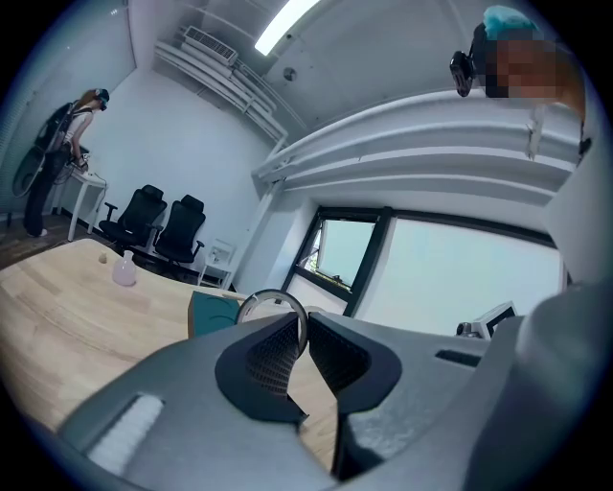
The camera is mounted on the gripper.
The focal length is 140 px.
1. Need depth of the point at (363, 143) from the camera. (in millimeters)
roughly 948 mm
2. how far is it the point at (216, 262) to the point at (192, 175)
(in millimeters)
roughly 1397 mm
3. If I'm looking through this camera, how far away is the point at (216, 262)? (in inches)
roughly 77.9 in
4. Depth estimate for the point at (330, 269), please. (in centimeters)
roughly 187.2 cm
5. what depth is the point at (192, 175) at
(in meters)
roughly 1.752 m
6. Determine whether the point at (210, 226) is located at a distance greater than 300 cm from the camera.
no
